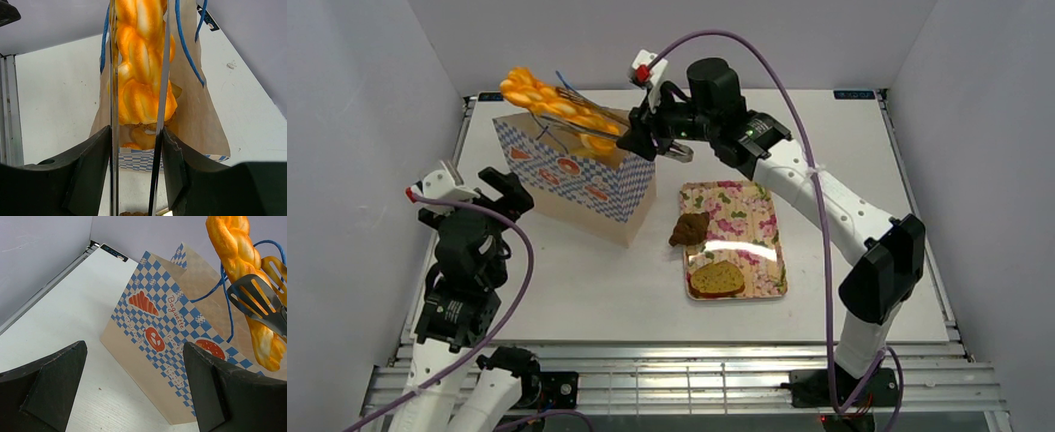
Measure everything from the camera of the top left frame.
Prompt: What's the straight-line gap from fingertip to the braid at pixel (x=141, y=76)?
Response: Around 5.4 centimetres, I'd say.

